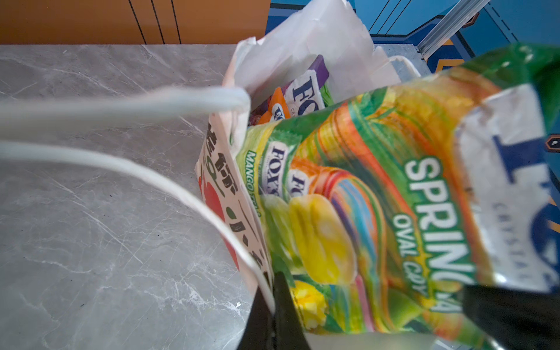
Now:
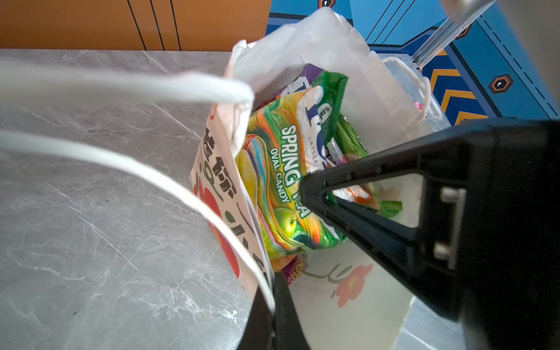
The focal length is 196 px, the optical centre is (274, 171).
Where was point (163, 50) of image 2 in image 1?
[163, 44]
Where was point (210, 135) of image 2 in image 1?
[212, 130]
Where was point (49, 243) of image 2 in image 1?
[56, 238]
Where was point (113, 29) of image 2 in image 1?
[113, 23]
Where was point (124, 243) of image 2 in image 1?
[129, 237]
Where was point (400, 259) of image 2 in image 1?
moved
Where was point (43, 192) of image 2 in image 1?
[48, 188]
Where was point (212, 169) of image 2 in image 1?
[215, 165]
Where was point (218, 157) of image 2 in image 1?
[220, 154]
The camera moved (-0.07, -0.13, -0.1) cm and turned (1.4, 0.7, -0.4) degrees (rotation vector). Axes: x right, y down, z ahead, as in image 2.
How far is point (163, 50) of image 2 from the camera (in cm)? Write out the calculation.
Match in image 1: (163, 44)
Lens distortion: small, but non-square pixels can throw off triangulation
Depth by eye ≈ 43.6 cm
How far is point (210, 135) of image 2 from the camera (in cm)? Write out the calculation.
Match in image 1: (212, 130)
Lens distortion: small
Corrected for the turn = (212, 130) rotated by (-1.4, -0.7, 0.4) degrees = (210, 134)
Shift in y = 134 - 135 = -1 px, too small to triangulate
Depth by eye ≈ 12.8 cm
